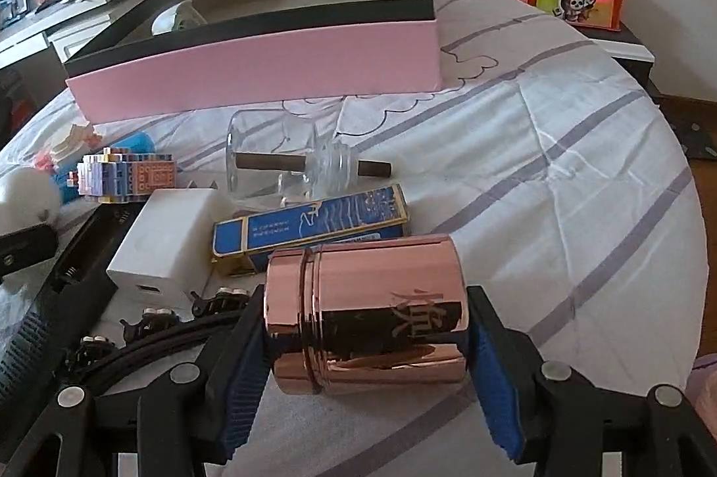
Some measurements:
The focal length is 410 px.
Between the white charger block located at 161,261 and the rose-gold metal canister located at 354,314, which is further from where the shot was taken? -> The white charger block
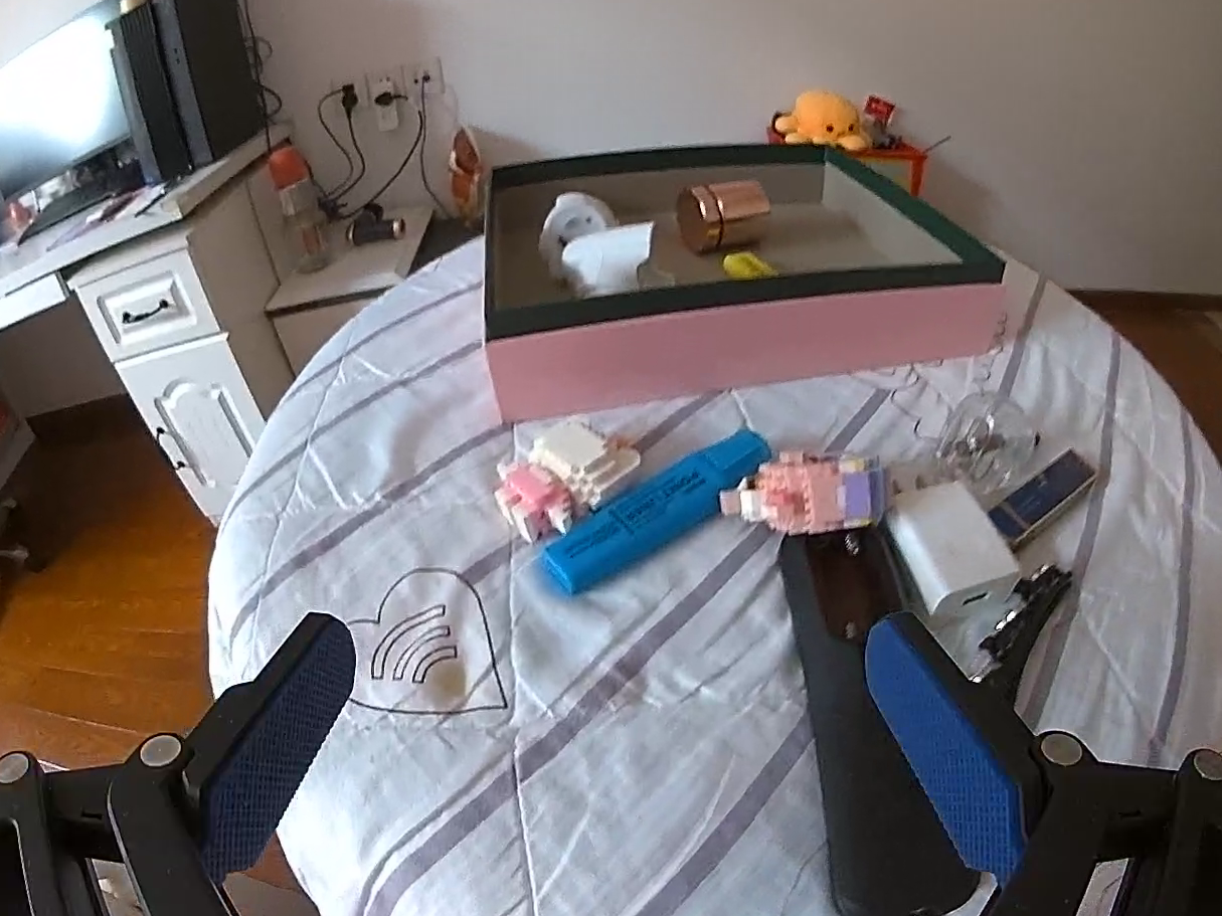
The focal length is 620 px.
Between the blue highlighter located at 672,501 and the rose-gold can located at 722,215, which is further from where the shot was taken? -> The rose-gold can
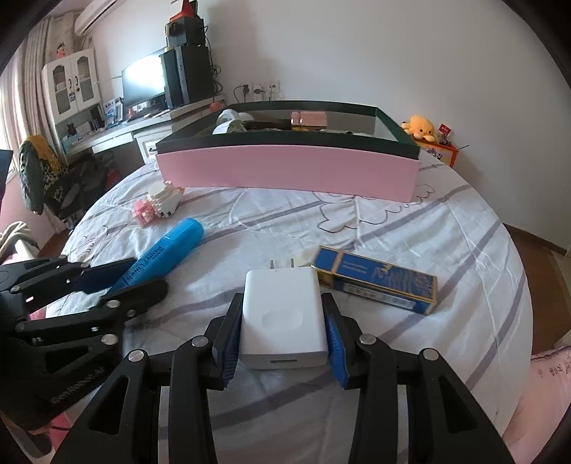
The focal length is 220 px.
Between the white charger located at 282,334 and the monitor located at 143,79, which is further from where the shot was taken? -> The monitor
